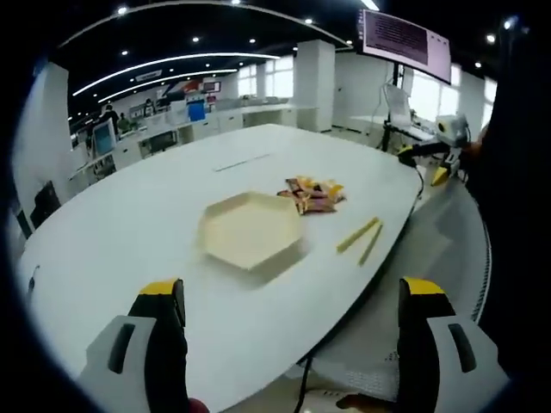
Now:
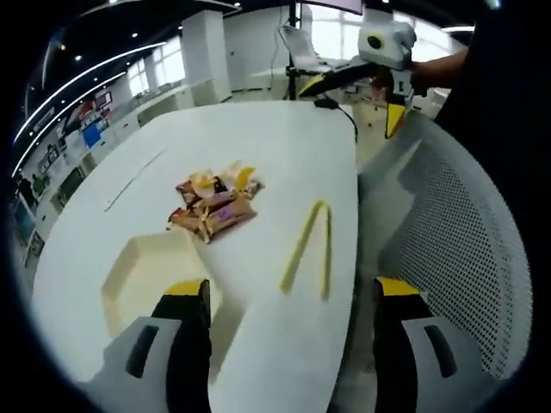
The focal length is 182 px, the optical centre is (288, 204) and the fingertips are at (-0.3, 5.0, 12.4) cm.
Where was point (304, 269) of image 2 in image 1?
[354, 246]
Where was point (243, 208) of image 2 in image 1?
[329, 205]
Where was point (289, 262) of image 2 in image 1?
[347, 239]
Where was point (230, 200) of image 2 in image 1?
[323, 197]
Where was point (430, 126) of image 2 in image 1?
[460, 189]
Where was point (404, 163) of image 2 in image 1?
[439, 213]
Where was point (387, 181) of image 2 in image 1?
[427, 224]
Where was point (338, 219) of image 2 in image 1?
[385, 231]
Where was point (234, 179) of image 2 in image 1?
[329, 188]
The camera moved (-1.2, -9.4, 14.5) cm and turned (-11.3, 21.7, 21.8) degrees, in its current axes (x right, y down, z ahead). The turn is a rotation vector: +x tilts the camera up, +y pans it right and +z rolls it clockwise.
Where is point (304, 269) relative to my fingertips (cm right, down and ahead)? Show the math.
Same point in image 1: (354, 246)
Lens distortion: small
With the camera's turn undone = (354, 246) rotated by (11.3, -21.7, -21.8) degrees = (287, 196)
Disparity in y = 196 − 269 = -73 px
Pixels from centre = 196 − 204 = -8 px
Depth = (focal length × move down − pixels from centre × move ahead) / disparity = (182 × (-9.4) − (-8) × 14.5) / (-73) = (-1710.8 − (-116)) / (-73) = -1594.8 / (-73) = 21.8 cm
Right of the camera ≈ 2.1 cm
Down from the camera ≈ 8.2 cm
Offset = (right, down, depth) − fingertips = (2.1, 8.2, 21.8) − (-0.3, 5.0, 12.4) = (2.4, 3.2, 9.4) cm
Is that point where the fingertips would close? no
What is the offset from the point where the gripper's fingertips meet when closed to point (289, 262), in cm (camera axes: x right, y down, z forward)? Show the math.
Same point in image 1: (347, 239)
Lens distortion: small
With the camera's turn undone = (347, 239) rotated by (11.3, -21.7, -21.8) degrees = (279, 192)
Disparity in y = 192 − 262 = -70 px
Pixels from centre = 192 − 204 = -12 px
Depth = (focal length × move down − pixels from centre × move ahead) / disparity = (182 × (-9.4) − (-12) × 14.5) / (-70) = (-1710.8 − (-174)) / (-70) = -1536.8 / (-70) = 22.0 cm
Right of the camera ≈ 0.2 cm
Down from the camera ≈ 7.3 cm
Offset = (right, down, depth) − fingertips = (0.2, 7.3, 22.0) − (-0.3, 5.0, 12.4) = (0.5, 2.3, 9.6) cm
Is that point where the fingertips would close? no
